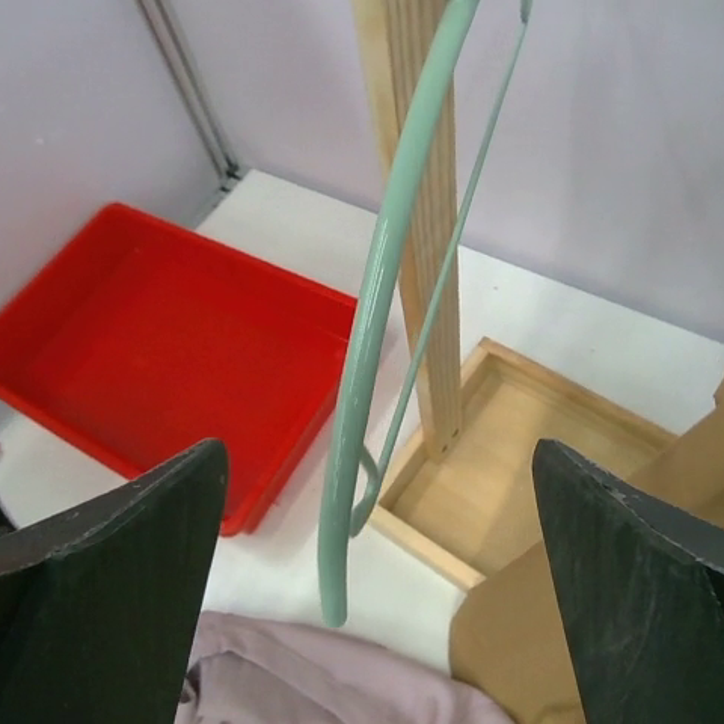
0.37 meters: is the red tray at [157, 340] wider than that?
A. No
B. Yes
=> A.
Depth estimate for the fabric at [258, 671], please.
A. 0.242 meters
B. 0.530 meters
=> B.
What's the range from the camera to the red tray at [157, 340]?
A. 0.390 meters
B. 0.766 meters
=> B.
